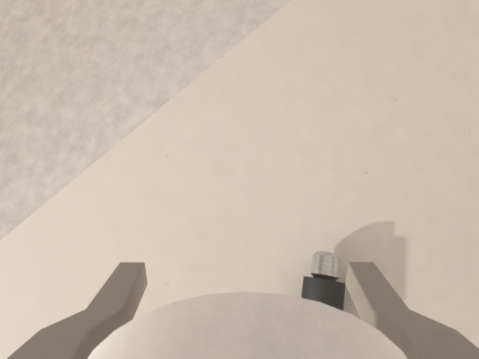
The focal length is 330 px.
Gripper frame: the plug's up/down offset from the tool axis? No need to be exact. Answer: down 3 cm
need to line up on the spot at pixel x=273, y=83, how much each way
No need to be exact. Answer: right 2 cm, up 5 cm
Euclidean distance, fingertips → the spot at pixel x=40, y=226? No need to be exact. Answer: 20 cm
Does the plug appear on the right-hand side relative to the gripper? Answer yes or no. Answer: yes
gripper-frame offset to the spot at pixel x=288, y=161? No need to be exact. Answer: right 3 cm, up 1 cm, forward 10 cm
